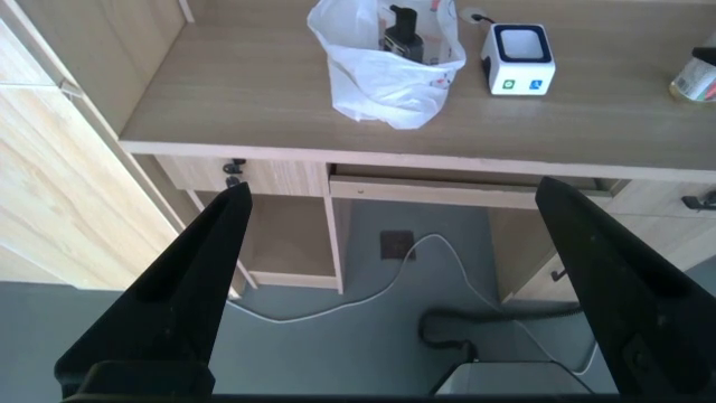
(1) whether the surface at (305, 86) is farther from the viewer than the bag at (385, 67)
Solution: yes
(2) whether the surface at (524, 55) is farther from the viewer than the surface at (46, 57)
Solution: yes
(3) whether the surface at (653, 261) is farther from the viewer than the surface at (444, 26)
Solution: no
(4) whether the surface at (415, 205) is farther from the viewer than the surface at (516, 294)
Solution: yes
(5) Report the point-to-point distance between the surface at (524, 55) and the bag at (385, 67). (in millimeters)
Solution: 241 millimeters
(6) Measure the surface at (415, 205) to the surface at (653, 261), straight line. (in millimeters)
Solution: 1236 millimeters
